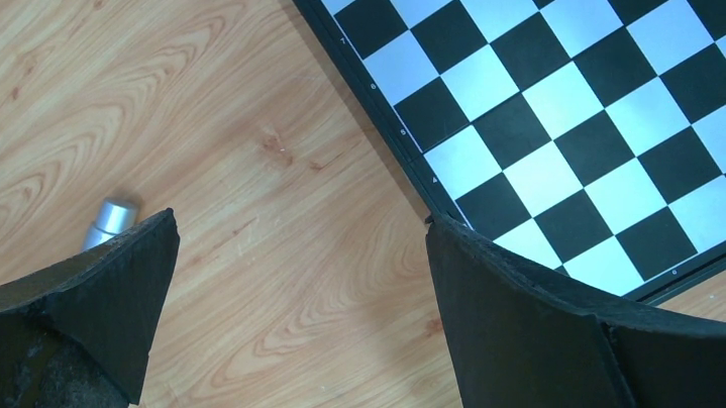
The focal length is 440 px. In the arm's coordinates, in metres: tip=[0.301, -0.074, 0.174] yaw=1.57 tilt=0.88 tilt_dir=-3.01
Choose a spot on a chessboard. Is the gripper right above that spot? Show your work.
Chessboard: pixel (522, 38)
Going straight down, the gripper lands at: (337, 189)
Offset right in the picture ≈ 0.116 m
Offset up in the picture ≈ 0.098 m
Picture right, in the arm's axes = (cos(yaw), sin(yaw)) = (cos(1.57), sin(1.57)) = (0.001, 1.000)
Picture up, in the arm's axes = (-sin(yaw), cos(yaw)) = (-1.000, 0.001)
Move = offset right * picture right + offset up * picture up = 0.116 * (0.001, 1.000) + 0.098 * (-1.000, 0.001) = (-0.098, 0.116) m
Target = tip + move = (0.301, -0.074) + (-0.098, 0.116) = (0.203, 0.042) m
Distance to move = sqrt((-0.098)^2 + 0.116^2) = 0.152 m
Lined up (within 0.02 m)? 0.152 >= 0.02, so no
